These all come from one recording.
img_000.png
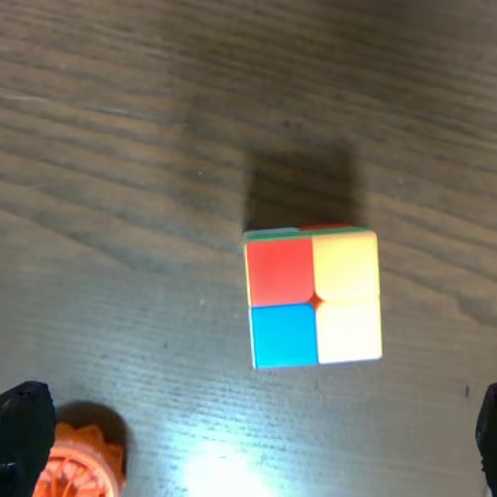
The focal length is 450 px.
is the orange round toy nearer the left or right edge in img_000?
left
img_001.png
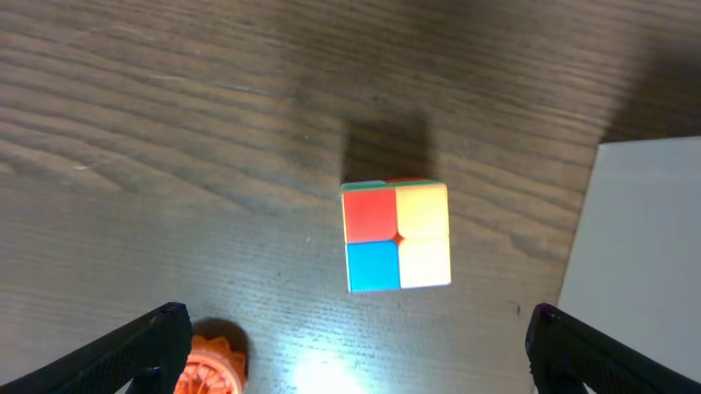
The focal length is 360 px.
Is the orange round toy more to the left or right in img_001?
left
